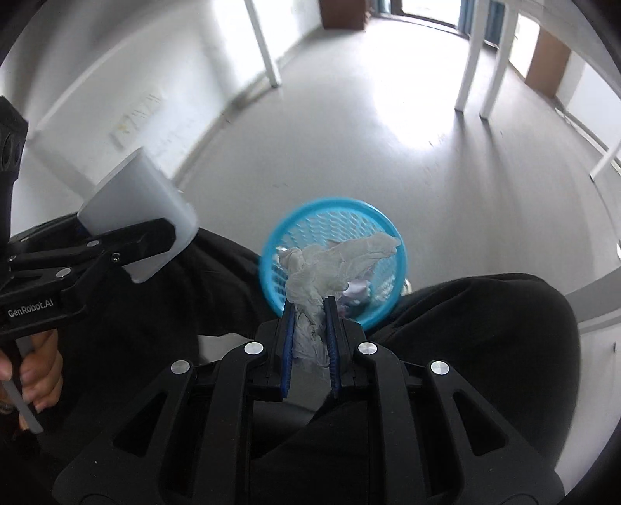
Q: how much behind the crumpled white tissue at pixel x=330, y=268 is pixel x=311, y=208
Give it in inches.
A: 14
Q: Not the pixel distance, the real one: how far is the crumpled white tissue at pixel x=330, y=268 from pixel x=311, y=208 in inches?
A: 14
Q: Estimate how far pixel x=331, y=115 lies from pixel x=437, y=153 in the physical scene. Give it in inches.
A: 19
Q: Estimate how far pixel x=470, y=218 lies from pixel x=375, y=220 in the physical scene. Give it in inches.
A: 18
